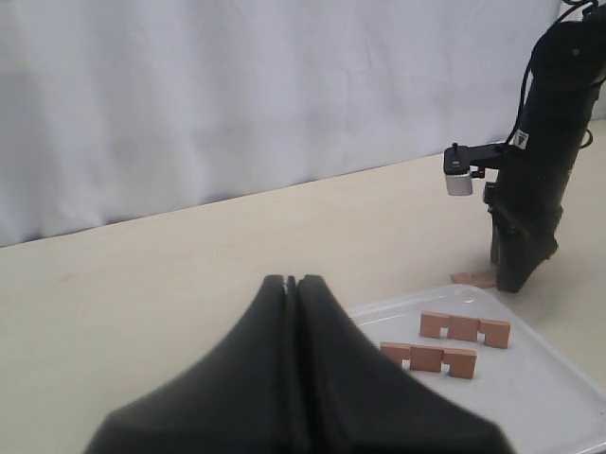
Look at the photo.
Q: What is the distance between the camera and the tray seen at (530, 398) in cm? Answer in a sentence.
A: Looking through the camera, the tray seen at (530, 398) is about 33.2 cm away.
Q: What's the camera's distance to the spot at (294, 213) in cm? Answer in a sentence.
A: The estimated depth of the spot at (294, 213) from the camera is 63.1 cm.
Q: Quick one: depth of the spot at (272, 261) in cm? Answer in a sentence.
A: Along the camera's viewing axis, the spot at (272, 261) is 51.9 cm out.
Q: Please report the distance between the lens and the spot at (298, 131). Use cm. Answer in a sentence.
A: The spot at (298, 131) is at a depth of 69.3 cm.
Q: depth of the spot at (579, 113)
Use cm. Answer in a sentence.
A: The range from the camera to the spot at (579, 113) is 35.8 cm.
